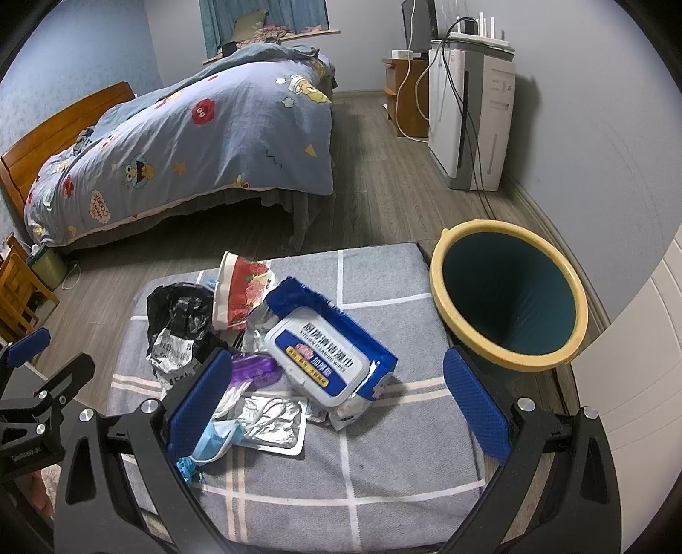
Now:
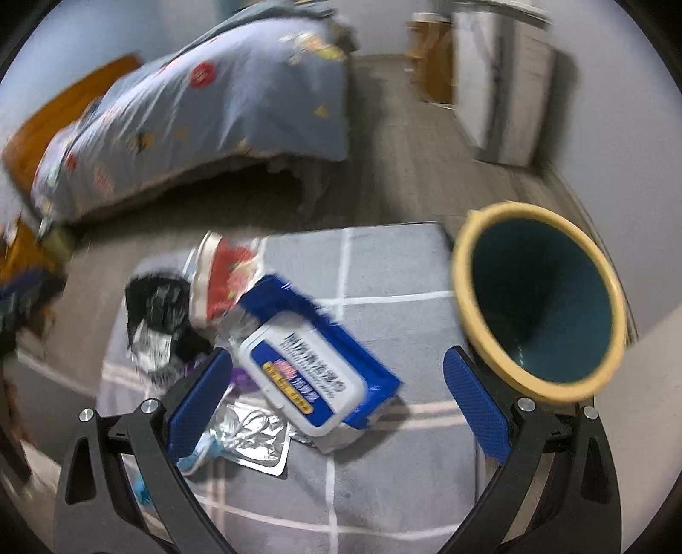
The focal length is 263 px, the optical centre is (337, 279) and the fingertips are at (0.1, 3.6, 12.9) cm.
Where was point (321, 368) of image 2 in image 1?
[333, 348]
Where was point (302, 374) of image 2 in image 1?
[318, 354]
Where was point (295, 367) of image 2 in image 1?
[312, 349]
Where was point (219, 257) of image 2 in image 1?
[238, 270]
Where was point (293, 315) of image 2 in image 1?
[308, 310]
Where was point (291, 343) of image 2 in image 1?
[308, 330]
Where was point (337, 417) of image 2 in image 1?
[348, 388]
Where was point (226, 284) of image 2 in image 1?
[244, 292]
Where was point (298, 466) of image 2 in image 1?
[314, 445]
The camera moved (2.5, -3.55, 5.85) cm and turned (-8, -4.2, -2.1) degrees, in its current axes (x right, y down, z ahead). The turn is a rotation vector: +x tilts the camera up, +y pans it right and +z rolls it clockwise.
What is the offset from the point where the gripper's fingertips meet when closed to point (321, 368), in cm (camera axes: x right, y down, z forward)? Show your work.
Match in image 1: (333, 348)
Lens distortion: small
Without the rotation = (333, 348) rotated by (8, 4.2, 2.1) degrees = (350, 310)
Parallax in y = 310 - 368 = -58 px
Pixels from centre = 310 - 279 = 31 px
Depth = (focal length * move down - pixels from centre * move ahead) / parallax = (263 * (-3.55) - 31 * 5.85) / (-58) = (-933.65 - 181.35) / (-58) = -1115 / (-58) = 19.2 cm
Right of the camera: about -1.2 cm
Down from the camera: about 6.8 cm
From the fingertips = (right, down, depth) - fingertips = (-1.2, 6.8, 19.2) - (0.1, 3.6, 12.9) = (-1.3, 3.2, 6.3) cm
Between the fingers? no
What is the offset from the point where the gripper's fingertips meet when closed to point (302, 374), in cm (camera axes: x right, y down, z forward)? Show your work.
Match in image 1: (318, 354)
Lens distortion: small
Without the rotation = (318, 354) rotated by (8, 4.2, 2.1) degrees = (336, 315)
Parallax in y = 315 - 374 = -59 px
Pixels from centre = 315 - 279 = 36 px
Depth = (focal length * move down - pixels from centre * move ahead) / parallax = (263 * (-3.55) - 36 * 5.85) / (-59) = (-933.65 - 210.6) / (-59) = -1144.25 / (-59) = 19.4 cm
Right of the camera: about -2.7 cm
Down from the camera: about 7.4 cm
From the fingertips = (right, down, depth) - fingertips = (-2.7, 7.4, 19.4) - (0.1, 3.6, 12.9) = (-2.8, 3.8, 6.5) cm
Between the fingers? no
